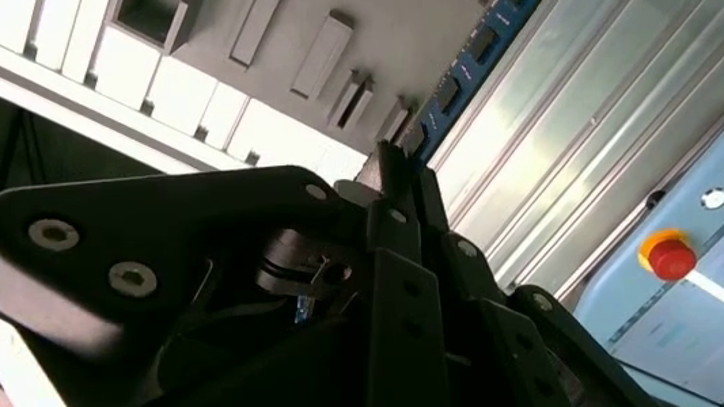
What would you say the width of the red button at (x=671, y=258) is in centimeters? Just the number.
2.8
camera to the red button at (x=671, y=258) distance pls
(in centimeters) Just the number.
37.5
